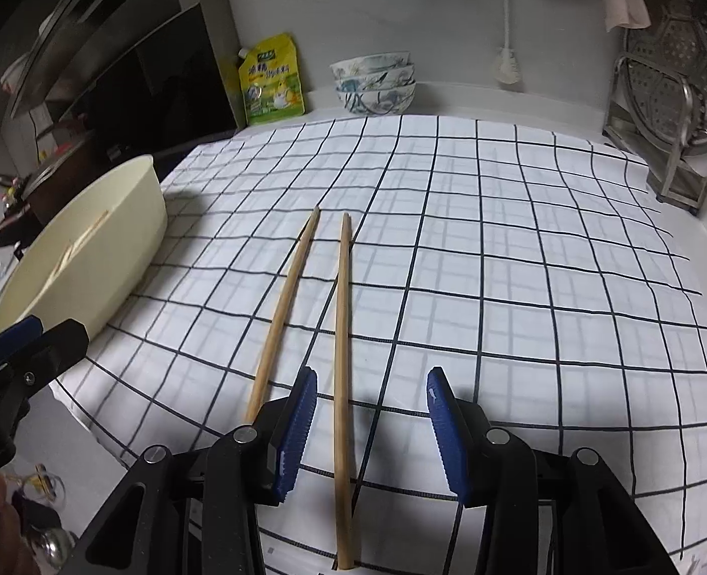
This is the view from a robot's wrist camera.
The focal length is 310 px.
1. The surface at (168, 320) — depth?
(A) 21 centimetres
(B) 11 centimetres
(C) 39 centimetres
(D) 6 centimetres
(A)
2. Estimate the camera's range to the surface at (134, 186).
(A) 84 centimetres
(B) 22 centimetres
(C) 43 centimetres
(B)
3. How far off is the surface at (507, 118) from whoever took this picture?
(A) 10 centimetres
(B) 25 centimetres
(C) 16 centimetres
(D) 40 centimetres
(D)
4. Need to know the nearer one: the surface at (121, 385) or the surface at (402, 84).
(A) the surface at (121, 385)
(B) the surface at (402, 84)
(A)
5. What depth would a depth sensor at the camera report for the surface at (372, 330)?
(A) 18 centimetres
(B) 34 centimetres
(C) 9 centimetres
(D) 65 centimetres
(A)
